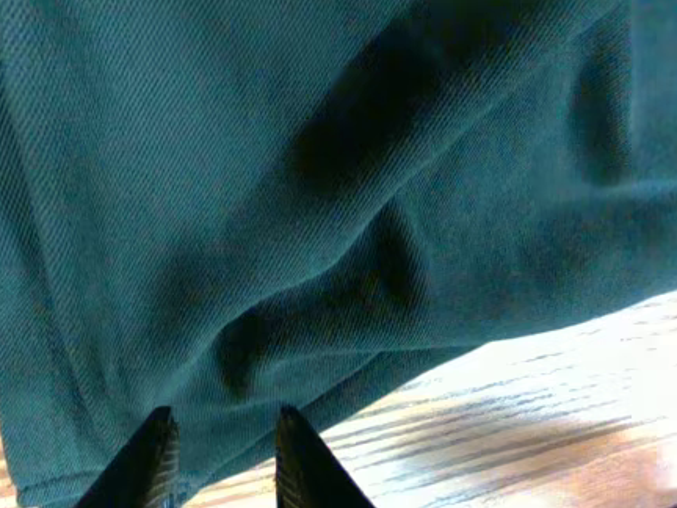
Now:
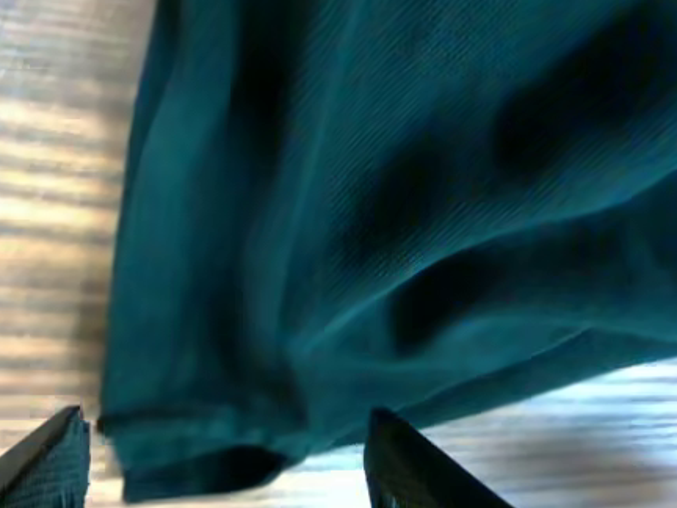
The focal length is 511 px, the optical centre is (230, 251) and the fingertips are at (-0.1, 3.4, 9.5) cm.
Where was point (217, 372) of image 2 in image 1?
[90, 441]
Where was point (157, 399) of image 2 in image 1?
[56, 474]
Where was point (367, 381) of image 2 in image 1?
[222, 424]
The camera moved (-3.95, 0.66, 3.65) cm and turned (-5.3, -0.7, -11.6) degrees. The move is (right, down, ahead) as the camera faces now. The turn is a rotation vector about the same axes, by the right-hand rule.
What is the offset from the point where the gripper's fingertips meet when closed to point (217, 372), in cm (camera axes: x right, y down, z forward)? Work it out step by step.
In image 1: (90, 441)
Lens distortion: small
Corrected for the turn = (90, 441) rotated by (5.3, 0.7, 11.6) degrees = (71, 359)
Shift in x = 71 - 217 = -146 px
Pixels from centre = 71 - 230 = -159 px
Depth = (focal length · move right - pixels from centre · move ahead) / shift = (511 · (-3.95) - (-159) · 3.65) / (-146) = (-2018.45 - (-580.35)) / (-146) = -1438.1 / (-146) = 9.8 cm
Right of the camera = (x - centre x) · depth / focal length = (217 - 230) · 9.8 / 511 = -0.2 cm
Down from the camera = (y - centre y) · depth / focal length = (372 - 251) · 9.8 / 511 = 2.3 cm
From the fingertips = (right, down, depth) - fingertips = (-0.2, 2.3, 9.8) - (-0.1, 3.4, 9.5) = (-0.1, -1.1, 0.3) cm
Between the fingers? maybe
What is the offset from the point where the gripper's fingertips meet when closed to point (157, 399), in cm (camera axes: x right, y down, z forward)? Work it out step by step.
In image 1: (56, 474)
Lens distortion: small
Corrected for the turn = (56, 474) rotated by (5.3, 0.7, 11.6) degrees = (33, 382)
Shift in x = 33 - 157 = -124 px
Pixels from centre = 33 - 230 = -197 px
Depth = (focal length · move right - pixels from centre · move ahead) / shift = (511 · (-3.95) - (-197) · 3.65) / (-124) = (-2018.45 - (-719.05)) / (-124) = -1299.4 / (-124) = 10.5 cm
Right of the camera = (x - centre x) · depth / focal length = (157 - 230) · 10.5 / 511 = -1.5 cm
Down from the camera = (y - centre y) · depth / focal length = (399 - 251) · 10.5 / 511 = 3.0 cm
From the fingertips = (right, down, depth) - fingertips = (-1.5, 3.0, 10.5) - (-0.1, 3.4, 9.5) = (-1.4, -0.4, 1.0) cm
Between the fingers? maybe
